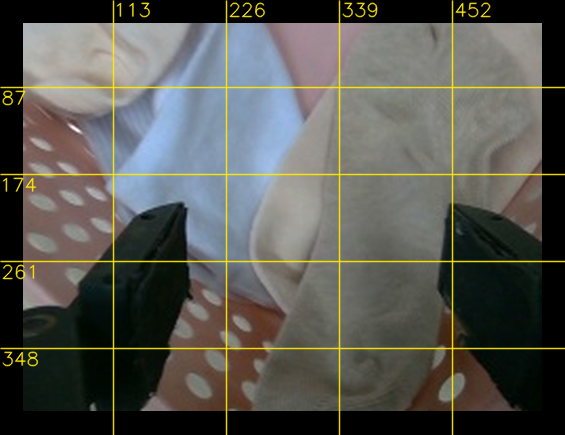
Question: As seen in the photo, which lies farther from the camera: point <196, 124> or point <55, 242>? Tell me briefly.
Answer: Probably point <196, 124>.

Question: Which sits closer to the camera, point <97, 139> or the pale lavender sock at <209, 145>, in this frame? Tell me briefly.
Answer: That would be the pale lavender sock at <209, 145>.

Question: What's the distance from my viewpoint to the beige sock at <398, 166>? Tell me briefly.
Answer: The depth is 6.3 inches.

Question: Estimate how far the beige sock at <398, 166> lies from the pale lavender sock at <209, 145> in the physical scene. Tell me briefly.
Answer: Roughly 2.6 inches.

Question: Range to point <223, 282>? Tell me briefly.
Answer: Roughly 6.7 inches from the viewpoint.

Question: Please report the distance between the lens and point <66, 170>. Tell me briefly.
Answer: Somewhere near 6.9 inches.

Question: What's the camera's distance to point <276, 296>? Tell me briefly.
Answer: It's 6.8 inches away.

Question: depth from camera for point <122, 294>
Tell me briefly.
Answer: It's 2.6 inches away.

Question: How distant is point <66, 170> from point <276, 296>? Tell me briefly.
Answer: Around 3.7 inches.

